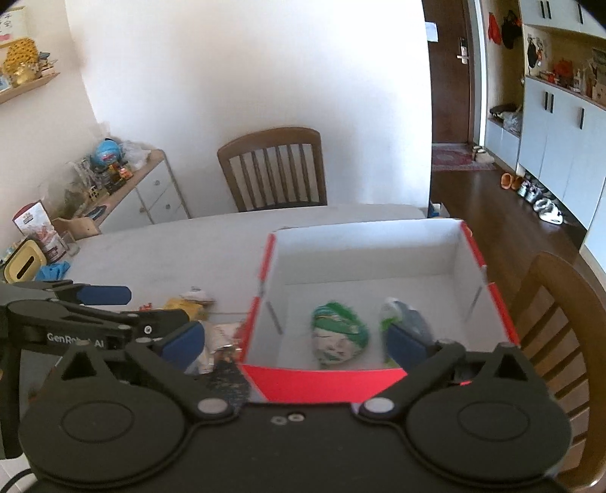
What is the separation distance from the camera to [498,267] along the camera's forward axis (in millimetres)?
1291

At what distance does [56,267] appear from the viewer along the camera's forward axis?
24.81 inches

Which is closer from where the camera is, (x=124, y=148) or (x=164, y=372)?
(x=164, y=372)

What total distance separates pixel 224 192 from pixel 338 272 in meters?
1.098

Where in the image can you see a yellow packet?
[182, 305]

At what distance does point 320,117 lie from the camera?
3.616ft

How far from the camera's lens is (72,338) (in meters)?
0.112

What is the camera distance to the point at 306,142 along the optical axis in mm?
1088

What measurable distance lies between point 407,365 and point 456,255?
33.7 cm

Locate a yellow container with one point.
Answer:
(25, 262)

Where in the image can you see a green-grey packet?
[407,317]

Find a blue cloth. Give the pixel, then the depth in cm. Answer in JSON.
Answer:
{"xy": [55, 270], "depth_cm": 62.3}

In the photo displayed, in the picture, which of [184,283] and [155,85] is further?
[155,85]

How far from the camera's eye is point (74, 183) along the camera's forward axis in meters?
0.906

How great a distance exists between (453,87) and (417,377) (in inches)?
121.78

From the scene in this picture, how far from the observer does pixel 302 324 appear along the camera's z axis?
401mm

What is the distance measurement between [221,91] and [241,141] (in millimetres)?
255

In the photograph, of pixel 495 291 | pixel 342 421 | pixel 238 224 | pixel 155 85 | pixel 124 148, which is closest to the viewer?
pixel 342 421

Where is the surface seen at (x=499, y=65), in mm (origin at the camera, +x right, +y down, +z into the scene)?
(1928, -1847, 1662)

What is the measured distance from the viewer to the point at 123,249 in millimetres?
670

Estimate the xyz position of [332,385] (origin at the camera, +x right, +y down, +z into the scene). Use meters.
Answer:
(0.034, 0.124, 0.257)

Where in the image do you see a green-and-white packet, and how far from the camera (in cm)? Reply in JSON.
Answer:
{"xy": [339, 336], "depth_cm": 32.2}

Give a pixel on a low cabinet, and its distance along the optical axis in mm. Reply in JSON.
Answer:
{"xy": [152, 190], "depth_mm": 1131}
